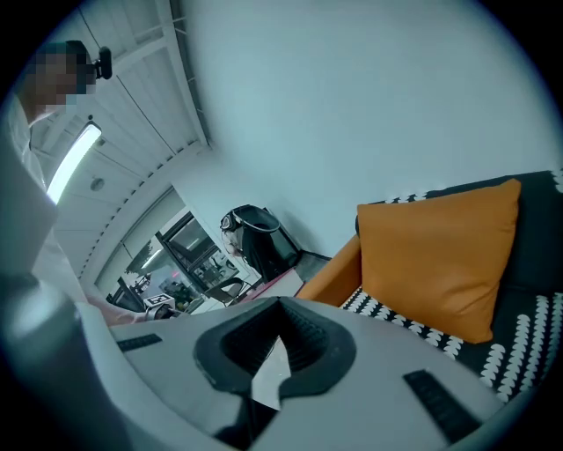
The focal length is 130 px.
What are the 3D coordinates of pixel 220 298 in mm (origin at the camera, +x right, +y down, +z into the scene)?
(-714, 821, 1345)

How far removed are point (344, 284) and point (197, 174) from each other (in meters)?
2.453

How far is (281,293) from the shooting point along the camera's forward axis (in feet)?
0.729

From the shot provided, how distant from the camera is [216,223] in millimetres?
1961

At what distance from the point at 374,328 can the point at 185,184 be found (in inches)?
101.99

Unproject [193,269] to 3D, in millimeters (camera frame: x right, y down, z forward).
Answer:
(-1612, 764, 2083)

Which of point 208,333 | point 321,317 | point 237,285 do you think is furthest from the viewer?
point 237,285

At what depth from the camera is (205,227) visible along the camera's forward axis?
193.5 cm

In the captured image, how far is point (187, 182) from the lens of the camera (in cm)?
188.8

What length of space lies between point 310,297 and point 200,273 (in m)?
2.356

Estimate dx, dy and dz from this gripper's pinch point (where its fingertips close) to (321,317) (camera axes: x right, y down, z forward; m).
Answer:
(0.031, 0.003, -0.036)

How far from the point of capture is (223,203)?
1987 mm

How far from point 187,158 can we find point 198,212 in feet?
3.289

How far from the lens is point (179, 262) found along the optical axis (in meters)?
1.994

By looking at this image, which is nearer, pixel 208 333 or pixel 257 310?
pixel 208 333

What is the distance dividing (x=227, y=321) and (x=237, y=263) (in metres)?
2.003

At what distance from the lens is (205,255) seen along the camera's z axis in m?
2.157

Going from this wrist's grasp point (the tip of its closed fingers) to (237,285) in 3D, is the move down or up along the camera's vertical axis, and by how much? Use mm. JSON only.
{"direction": "down", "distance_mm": 637}

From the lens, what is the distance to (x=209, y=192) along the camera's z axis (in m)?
1.954

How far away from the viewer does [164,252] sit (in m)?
2.036

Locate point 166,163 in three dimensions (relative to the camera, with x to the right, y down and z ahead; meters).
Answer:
(-2.029, -1.109, 1.768)

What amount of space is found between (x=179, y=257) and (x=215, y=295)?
135.3 cm

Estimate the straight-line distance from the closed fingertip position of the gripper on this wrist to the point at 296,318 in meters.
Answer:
0.032

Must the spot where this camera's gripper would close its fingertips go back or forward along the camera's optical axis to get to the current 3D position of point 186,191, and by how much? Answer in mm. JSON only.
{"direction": "forward", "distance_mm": 1783}

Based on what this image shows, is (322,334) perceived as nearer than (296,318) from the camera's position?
Yes

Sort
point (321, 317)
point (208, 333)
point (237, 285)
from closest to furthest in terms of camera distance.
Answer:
point (208, 333)
point (321, 317)
point (237, 285)
